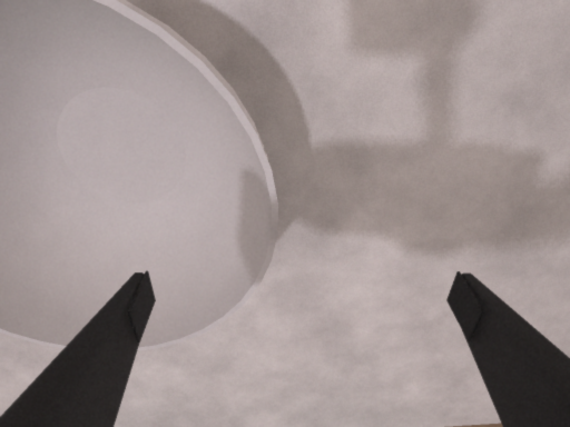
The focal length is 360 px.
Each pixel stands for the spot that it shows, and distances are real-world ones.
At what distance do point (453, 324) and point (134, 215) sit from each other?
0.936 ft

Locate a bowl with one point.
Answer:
[123,175]

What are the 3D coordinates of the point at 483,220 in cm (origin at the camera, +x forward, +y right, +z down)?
(26.5, 14.5, 0.5)

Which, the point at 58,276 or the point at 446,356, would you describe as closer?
the point at 58,276

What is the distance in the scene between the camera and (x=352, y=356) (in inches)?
13.71

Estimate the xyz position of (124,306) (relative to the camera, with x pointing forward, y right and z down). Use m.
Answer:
(0.095, -0.042, 0.024)

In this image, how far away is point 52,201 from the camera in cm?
22.8

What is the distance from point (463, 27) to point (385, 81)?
4.7 cm

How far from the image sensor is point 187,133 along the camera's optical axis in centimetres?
21.5

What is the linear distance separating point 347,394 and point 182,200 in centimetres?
28.2

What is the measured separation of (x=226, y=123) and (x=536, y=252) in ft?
0.85

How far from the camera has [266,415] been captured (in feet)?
1.32

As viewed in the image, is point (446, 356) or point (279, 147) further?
point (446, 356)

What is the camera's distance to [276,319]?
0.32m

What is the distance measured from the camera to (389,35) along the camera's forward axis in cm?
19.4

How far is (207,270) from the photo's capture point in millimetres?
225

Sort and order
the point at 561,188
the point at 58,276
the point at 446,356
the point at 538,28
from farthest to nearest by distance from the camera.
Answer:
the point at 446,356 > the point at 561,188 > the point at 58,276 > the point at 538,28

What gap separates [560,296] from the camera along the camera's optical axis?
0.31 metres
